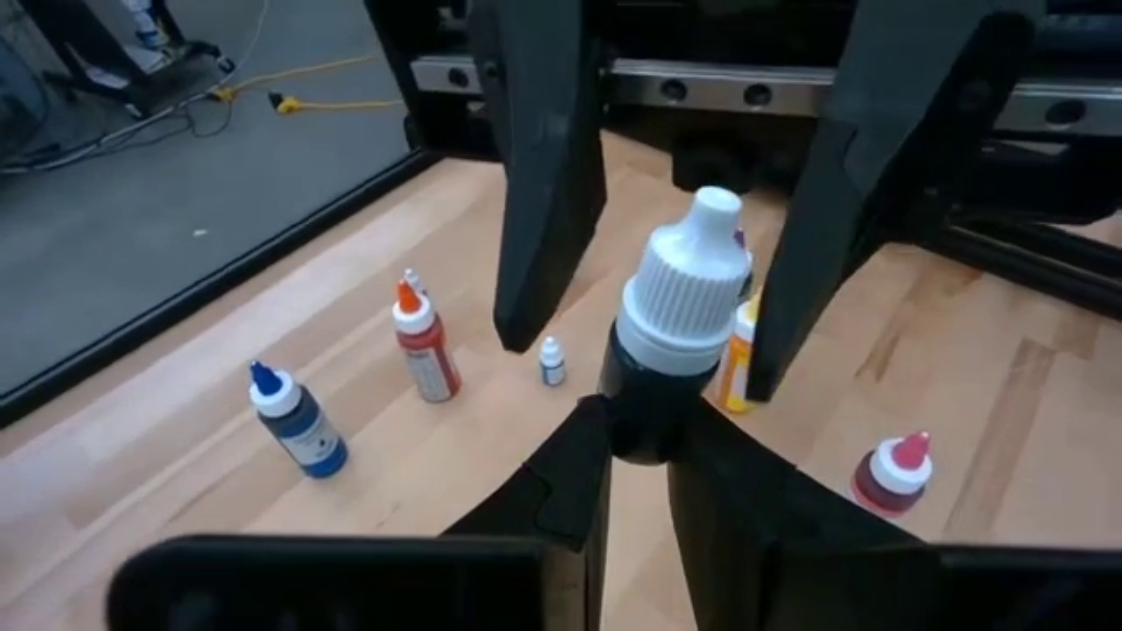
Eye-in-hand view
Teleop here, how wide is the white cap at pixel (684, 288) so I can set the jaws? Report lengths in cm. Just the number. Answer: 1.4
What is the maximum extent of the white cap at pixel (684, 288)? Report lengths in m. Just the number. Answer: 0.028
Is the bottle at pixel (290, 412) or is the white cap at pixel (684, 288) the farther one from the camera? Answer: bottle
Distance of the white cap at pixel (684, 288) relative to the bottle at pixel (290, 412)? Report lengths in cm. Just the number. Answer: 35.4
